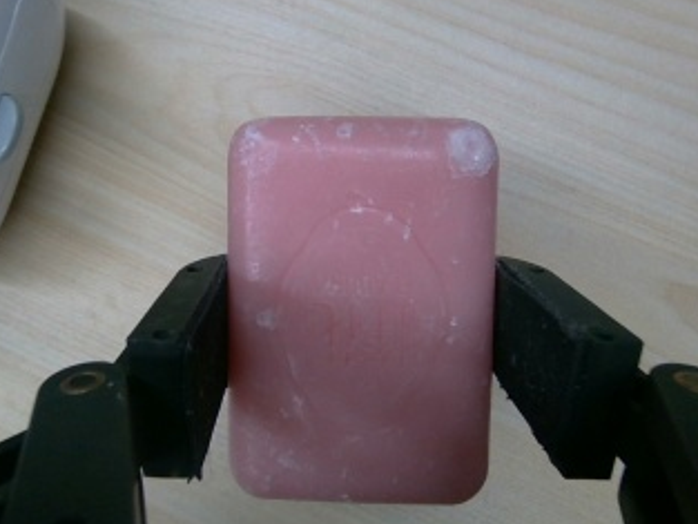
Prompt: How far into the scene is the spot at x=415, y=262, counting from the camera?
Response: About 8.5 cm.

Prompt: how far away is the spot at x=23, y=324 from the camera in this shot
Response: I'd say 17.3 cm.

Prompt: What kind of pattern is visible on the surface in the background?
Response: A light wood grain

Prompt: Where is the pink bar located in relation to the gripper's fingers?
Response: The pink bar is between the two black gripper fingers.

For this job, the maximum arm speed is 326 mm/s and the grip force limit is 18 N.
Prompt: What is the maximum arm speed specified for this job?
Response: 326 mm/s

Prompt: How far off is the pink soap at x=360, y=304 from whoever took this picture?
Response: Around 8.5 cm.

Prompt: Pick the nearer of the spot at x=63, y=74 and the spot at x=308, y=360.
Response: The spot at x=308, y=360, it seems.

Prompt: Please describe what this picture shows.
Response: A black two-fingered gripper is holding a pink, rounded rectangular bar resembling soap above a light wooden surface, with part of a pale object visible at the upper left.

